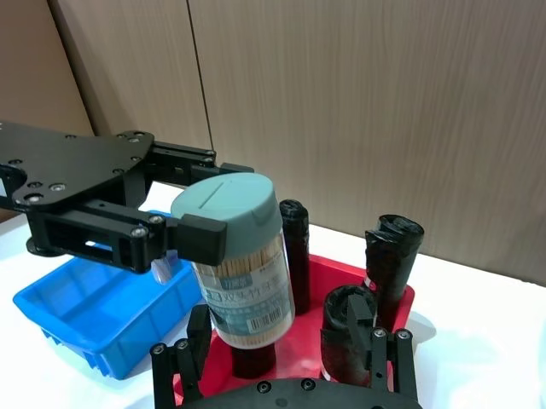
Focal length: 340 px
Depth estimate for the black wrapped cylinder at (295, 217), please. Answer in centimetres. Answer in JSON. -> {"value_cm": 38.5}
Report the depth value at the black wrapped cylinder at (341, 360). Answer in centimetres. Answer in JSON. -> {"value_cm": 25.7}
